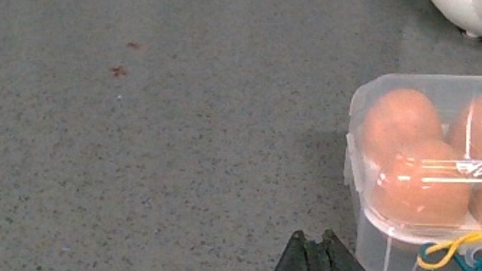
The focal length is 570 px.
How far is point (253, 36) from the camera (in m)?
0.51
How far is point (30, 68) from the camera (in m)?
0.43
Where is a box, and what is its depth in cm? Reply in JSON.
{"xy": [452, 155], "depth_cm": 24.6}
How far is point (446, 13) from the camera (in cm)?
52.9
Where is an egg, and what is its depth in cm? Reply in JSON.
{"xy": [421, 188], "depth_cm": 24.0}
